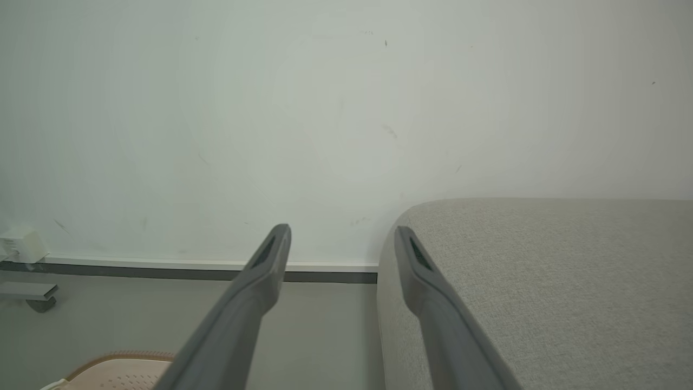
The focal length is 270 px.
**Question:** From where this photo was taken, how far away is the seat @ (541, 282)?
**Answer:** 27.3 centimeters

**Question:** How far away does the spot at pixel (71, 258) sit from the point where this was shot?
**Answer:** 75.7 centimeters

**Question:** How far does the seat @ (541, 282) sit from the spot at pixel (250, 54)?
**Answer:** 59.2 centimeters

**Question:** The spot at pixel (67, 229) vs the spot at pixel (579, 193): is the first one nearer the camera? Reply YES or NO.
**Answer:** NO

